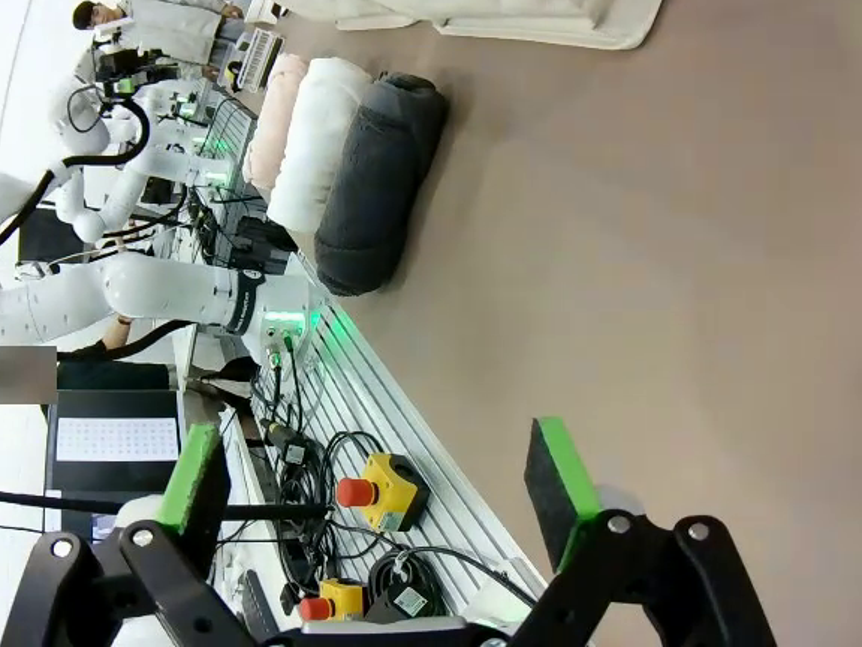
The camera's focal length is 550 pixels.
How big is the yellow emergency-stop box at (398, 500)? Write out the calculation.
Real span ≈ 9.8 cm
Edges: (360, 472), (420, 517)
Apparent span = sqrt((420 - 360)^2 + (517 - 472)^2) = 75 px
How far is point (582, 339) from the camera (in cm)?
31.6
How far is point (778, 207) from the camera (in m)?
0.213
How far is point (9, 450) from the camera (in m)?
2.645
